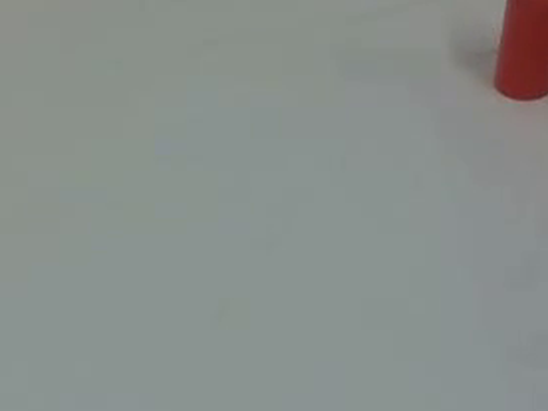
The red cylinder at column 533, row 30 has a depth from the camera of 23.5 in.
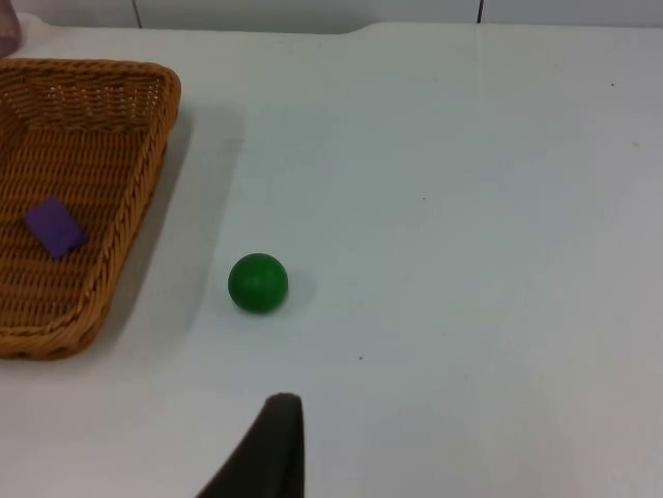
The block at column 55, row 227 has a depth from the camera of 19.2 in.
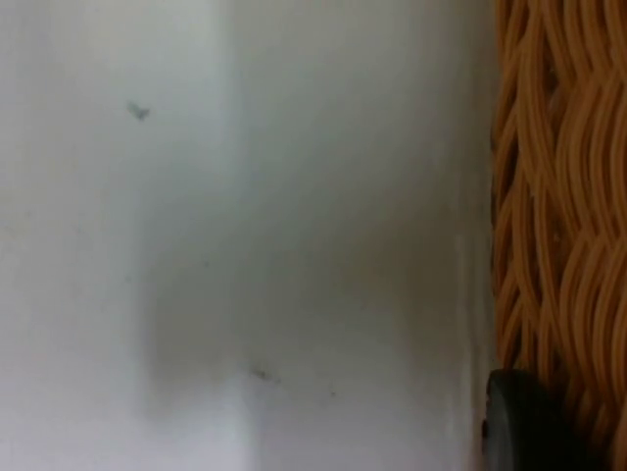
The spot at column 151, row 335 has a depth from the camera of 4.8 in.
